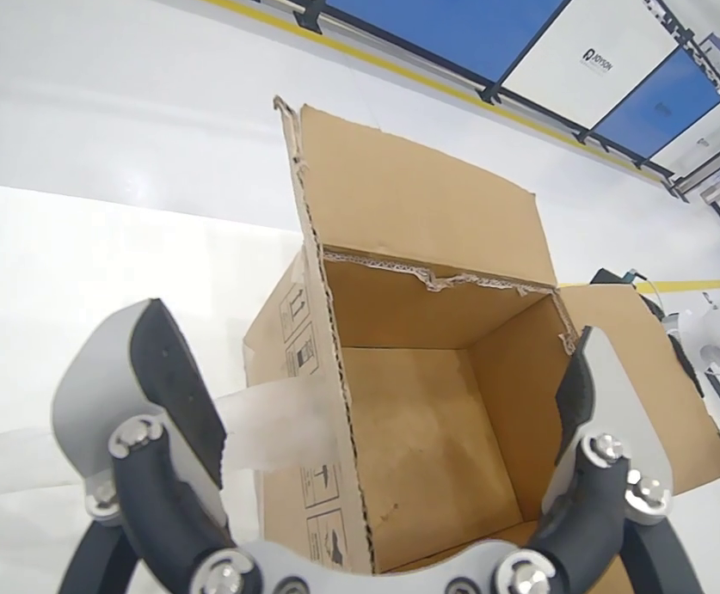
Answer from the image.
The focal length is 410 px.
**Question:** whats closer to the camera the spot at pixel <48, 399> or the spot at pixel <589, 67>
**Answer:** the spot at pixel <48, 399>

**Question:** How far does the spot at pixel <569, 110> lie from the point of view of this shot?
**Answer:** 3.4 m

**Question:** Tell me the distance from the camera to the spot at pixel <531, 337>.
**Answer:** 0.5 m

